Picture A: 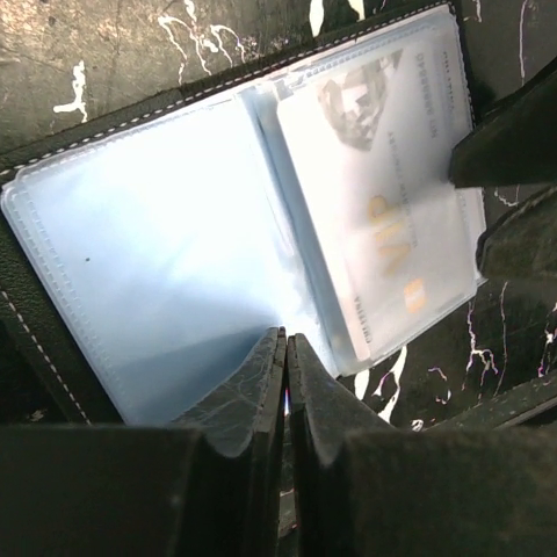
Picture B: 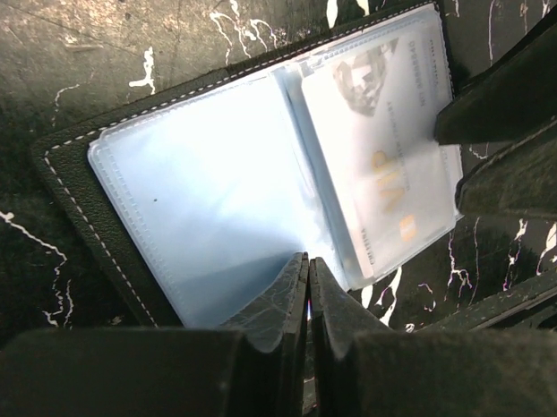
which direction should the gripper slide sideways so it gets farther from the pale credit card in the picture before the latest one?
left
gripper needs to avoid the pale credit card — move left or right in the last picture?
left
